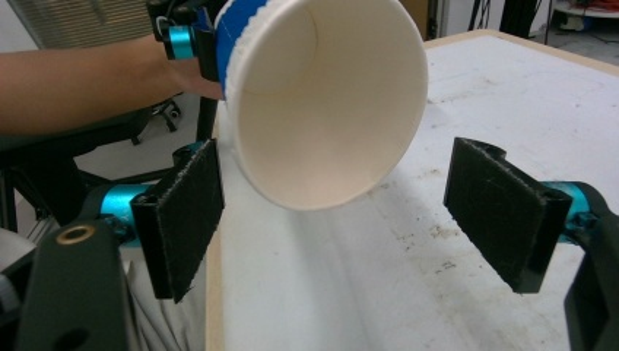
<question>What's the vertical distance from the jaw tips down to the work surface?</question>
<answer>12.7 centimeters.</answer>
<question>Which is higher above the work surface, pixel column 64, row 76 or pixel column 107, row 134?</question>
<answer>Pixel column 64, row 76.</answer>
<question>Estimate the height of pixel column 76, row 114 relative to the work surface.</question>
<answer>8.3 centimeters.</answer>
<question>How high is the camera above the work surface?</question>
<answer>20.2 centimeters.</answer>
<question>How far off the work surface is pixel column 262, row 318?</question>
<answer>0.0 centimeters.</answer>
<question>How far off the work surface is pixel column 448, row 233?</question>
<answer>0.0 centimeters.</answer>
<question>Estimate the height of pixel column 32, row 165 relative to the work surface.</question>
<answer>2.2 centimeters.</answer>
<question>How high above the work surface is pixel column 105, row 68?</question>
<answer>12.3 centimeters.</answer>
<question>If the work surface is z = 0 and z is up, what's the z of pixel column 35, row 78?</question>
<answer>12.6 centimeters.</answer>
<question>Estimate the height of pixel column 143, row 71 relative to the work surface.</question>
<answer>11.7 centimeters.</answer>
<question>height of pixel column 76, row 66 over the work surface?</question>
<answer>12.9 centimeters.</answer>
